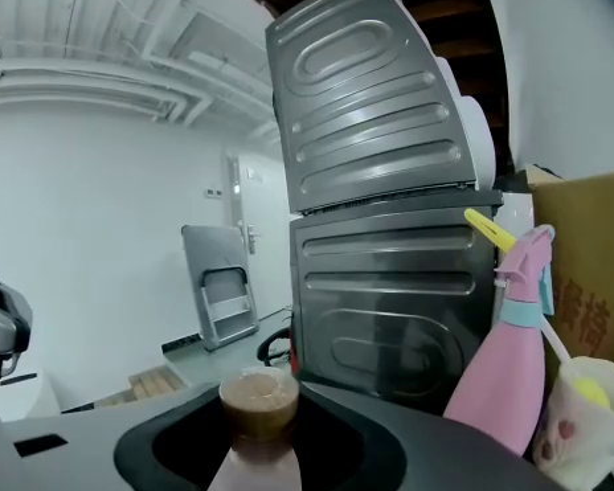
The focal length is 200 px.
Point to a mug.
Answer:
(589, 426)

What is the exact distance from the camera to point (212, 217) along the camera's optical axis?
1.949 m

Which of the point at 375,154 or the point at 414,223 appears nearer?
the point at 414,223

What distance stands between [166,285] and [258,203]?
144.8cm

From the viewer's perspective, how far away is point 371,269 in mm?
485

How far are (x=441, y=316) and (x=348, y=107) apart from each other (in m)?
0.550

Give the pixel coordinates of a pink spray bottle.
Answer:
(506,342)

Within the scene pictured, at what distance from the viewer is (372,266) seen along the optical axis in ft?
1.585

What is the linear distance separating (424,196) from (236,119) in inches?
96.93

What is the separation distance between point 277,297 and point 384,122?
2.330m

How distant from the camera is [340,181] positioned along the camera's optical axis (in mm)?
523

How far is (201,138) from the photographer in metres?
1.926

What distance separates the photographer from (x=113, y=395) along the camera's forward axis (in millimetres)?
846

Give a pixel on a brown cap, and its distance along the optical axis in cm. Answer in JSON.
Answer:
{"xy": [258, 399], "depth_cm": 7.1}

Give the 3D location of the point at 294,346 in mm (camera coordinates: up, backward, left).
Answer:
(-358, -659, 37)

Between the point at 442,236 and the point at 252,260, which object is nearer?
the point at 442,236

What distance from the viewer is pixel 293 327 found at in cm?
63.4

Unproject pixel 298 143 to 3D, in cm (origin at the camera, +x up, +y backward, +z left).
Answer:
(30.5, -58.9, 1.8)

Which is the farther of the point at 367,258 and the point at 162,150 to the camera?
the point at 162,150

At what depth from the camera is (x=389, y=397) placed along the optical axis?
1.443ft
